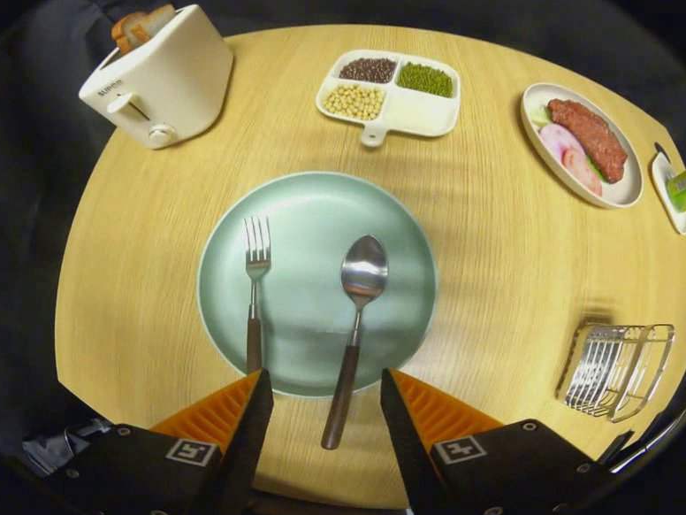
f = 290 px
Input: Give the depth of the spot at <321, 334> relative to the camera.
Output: Approx. 247mm.
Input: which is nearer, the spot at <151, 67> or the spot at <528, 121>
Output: The spot at <151, 67>.
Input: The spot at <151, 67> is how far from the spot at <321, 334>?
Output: Approx. 343mm.
